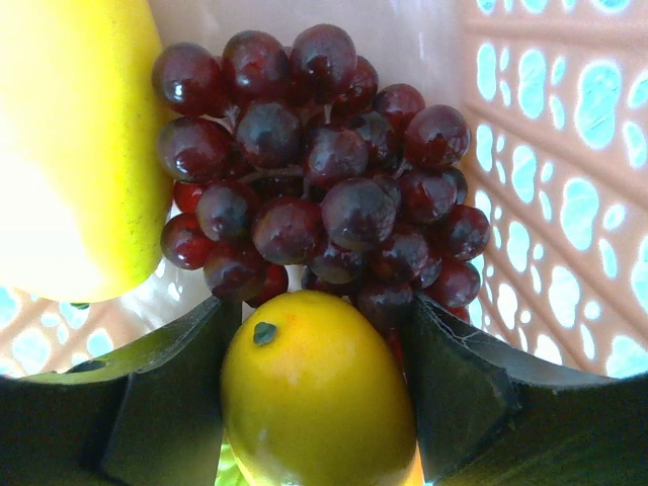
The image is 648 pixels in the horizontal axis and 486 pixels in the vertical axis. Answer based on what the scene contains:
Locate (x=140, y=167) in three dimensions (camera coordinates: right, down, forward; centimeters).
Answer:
(-5.7, -2.4, 12.2)

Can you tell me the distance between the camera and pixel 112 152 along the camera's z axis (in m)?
0.114

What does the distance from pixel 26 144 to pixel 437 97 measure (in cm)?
12.8

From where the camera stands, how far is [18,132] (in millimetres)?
99

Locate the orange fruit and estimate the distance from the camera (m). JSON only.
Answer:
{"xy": [315, 406], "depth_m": 0.096}

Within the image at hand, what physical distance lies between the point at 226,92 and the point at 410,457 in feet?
0.383

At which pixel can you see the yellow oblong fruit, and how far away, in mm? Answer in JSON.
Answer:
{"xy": [71, 152], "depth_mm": 107}

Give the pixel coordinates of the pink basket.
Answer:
(567,152)

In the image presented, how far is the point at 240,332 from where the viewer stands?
11.5cm

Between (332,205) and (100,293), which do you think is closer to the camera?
(332,205)

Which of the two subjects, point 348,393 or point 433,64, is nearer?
point 348,393

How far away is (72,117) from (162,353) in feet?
0.227

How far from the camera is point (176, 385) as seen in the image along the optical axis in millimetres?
83

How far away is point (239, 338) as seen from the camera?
0.113m

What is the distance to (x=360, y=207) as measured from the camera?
103mm

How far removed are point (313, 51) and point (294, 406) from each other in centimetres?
9.4

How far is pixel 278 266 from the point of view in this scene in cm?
13.3

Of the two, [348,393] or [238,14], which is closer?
[348,393]

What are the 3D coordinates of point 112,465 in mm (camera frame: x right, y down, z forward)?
(-34, 36, 63)

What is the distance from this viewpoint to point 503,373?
6.7 cm
